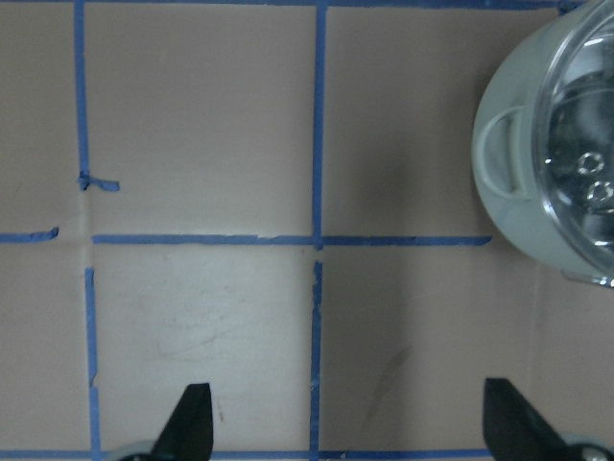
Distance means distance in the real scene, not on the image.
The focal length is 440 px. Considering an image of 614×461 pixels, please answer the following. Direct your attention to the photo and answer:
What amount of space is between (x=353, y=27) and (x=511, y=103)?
0.595ft

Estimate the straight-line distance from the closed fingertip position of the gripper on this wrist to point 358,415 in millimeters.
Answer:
364

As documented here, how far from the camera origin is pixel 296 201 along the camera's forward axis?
0.462m

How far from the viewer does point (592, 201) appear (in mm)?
424

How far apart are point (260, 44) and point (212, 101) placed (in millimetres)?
74

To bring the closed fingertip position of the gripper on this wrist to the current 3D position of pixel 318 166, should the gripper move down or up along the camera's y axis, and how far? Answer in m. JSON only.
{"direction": "up", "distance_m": 0.124}

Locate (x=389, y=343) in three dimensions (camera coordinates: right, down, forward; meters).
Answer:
(0.084, 0.123, 0.482)

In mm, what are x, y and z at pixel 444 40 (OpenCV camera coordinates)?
(134, -190, 445)

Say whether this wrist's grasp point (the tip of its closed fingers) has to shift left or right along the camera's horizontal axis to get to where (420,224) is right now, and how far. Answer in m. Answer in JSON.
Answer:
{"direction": "right", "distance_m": 0.103}

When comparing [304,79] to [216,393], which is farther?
[216,393]

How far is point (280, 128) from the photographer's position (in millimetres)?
452

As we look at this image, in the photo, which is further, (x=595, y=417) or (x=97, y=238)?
(x=595, y=417)

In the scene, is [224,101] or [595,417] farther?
[595,417]

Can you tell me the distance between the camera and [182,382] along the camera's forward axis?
1.585 ft

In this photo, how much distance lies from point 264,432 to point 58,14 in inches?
19.01

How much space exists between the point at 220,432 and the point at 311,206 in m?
0.270

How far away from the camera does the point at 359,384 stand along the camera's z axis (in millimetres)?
487

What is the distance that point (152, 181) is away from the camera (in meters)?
0.456

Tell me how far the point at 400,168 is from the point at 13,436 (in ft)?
1.684

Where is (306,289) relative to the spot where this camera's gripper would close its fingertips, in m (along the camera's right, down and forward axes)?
(-0.017, 0.005, 0.313)

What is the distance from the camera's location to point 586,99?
1.366 feet

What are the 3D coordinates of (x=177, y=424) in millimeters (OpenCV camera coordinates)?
(-36, 52, 119)

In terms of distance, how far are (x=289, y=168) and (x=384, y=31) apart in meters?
0.166

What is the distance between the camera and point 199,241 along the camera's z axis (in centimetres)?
46.5

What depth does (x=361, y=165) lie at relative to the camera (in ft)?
1.507
